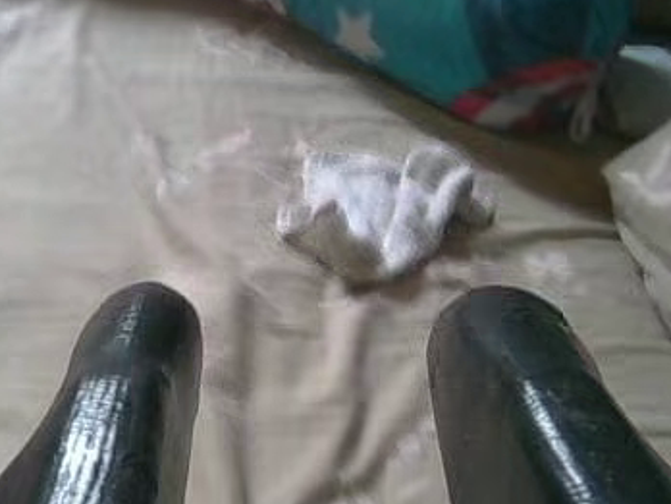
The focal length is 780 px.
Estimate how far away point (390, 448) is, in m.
0.498
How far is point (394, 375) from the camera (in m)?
0.544
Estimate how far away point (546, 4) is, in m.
0.661
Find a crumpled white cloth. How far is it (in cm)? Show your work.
Position in the image: (388, 209)
Endpoints: (275, 220), (491, 209)
Size in pixels = √((491 − 275)² + (220 − 209)²) = 216 px
Physical size ≈ 19.2 cm
Depth = focal length × physical size / size in pixels = 780 × 19.2 / 216 = 69.3 cm
